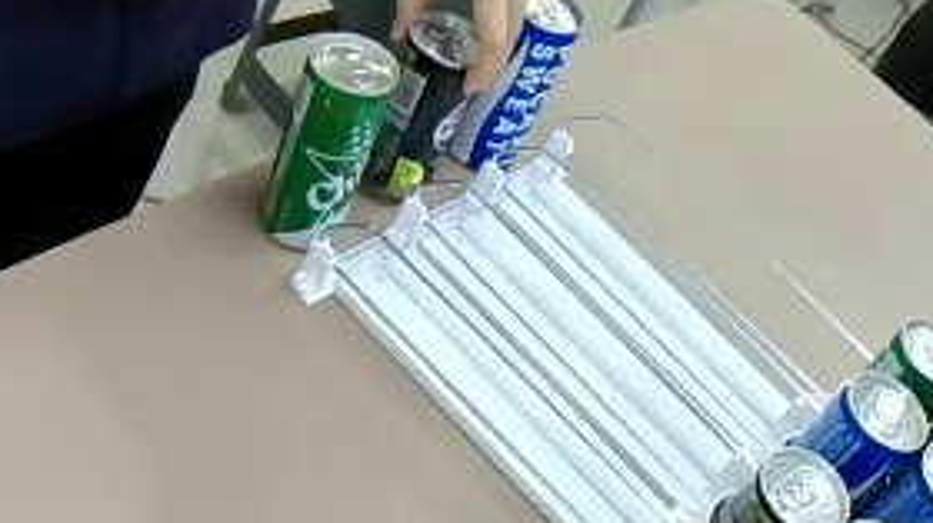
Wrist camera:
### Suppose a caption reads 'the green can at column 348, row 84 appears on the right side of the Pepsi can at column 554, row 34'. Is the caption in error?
Yes

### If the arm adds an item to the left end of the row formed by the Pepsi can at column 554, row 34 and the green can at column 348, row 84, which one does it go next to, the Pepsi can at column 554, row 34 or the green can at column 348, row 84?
The green can

